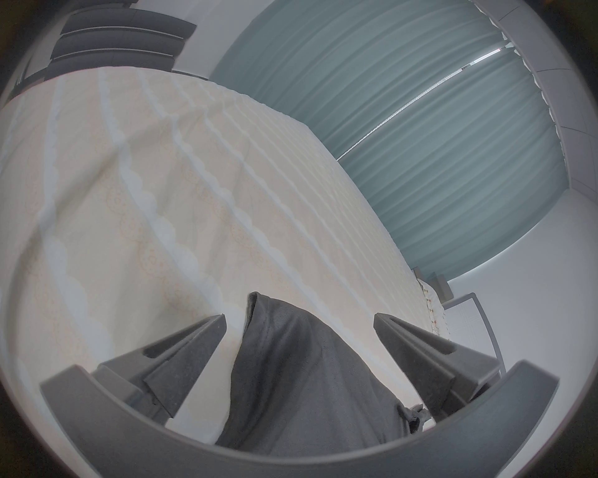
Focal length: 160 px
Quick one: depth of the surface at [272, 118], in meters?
Estimated at 0.461 meters.
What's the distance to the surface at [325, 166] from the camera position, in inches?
Depth: 23.2 inches.
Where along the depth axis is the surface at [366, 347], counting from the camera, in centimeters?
Looks like 19.6 centimeters.
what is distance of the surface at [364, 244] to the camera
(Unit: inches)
16.7 inches, roughly.
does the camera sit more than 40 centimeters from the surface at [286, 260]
no
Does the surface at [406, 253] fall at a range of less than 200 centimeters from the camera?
yes
